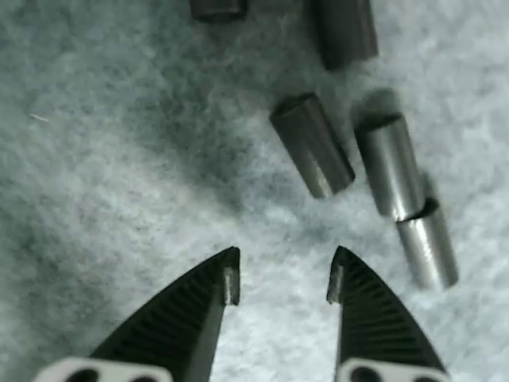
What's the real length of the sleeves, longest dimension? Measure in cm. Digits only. 3.8
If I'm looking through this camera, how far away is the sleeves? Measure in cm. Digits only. 12.5
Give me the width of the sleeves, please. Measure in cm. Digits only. 1.7
